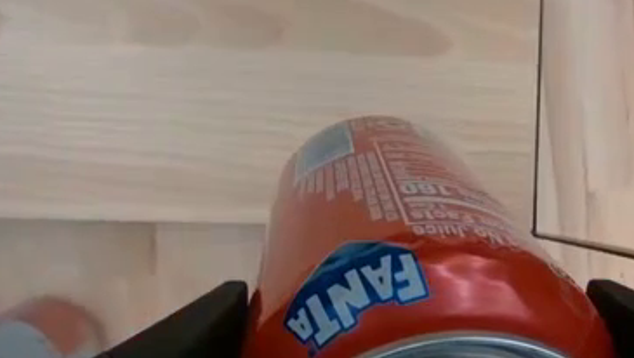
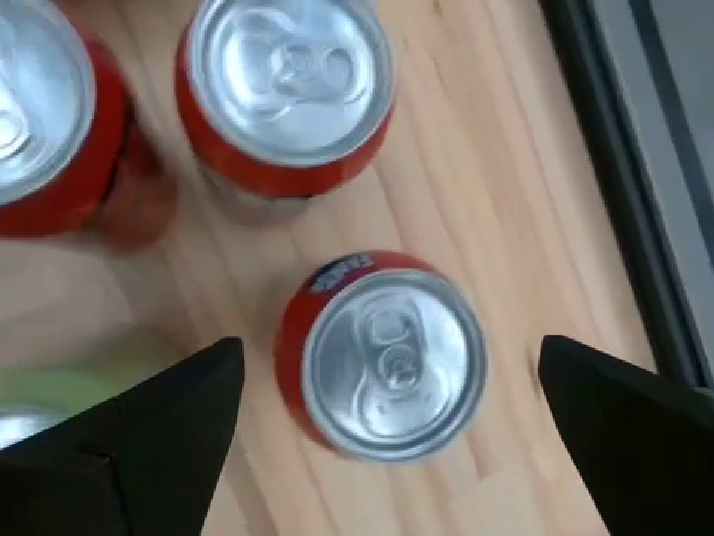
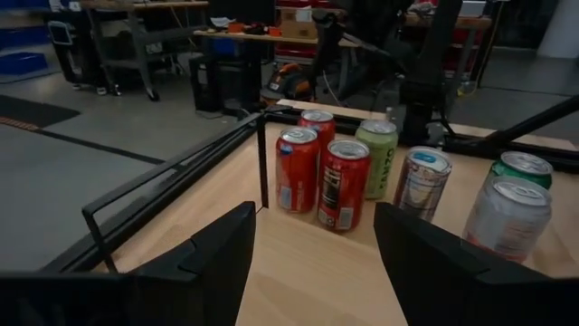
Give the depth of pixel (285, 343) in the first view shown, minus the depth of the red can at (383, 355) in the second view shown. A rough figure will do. -2 inches
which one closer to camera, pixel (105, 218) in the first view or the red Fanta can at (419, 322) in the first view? the red Fanta can at (419, 322) in the first view
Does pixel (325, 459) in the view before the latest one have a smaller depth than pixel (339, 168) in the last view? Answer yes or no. yes
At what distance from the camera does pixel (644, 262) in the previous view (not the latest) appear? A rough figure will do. approximately 11 inches
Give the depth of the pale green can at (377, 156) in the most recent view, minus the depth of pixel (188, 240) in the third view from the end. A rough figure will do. 4 inches
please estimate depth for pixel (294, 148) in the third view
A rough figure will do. approximately 16 inches
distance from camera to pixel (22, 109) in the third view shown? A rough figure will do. approximately 117 inches
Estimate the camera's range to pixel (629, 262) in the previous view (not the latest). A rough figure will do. approximately 11 inches
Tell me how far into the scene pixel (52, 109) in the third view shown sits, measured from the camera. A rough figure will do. approximately 118 inches
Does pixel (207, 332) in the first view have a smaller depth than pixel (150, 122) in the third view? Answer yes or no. yes
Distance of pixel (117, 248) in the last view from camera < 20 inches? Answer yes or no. yes
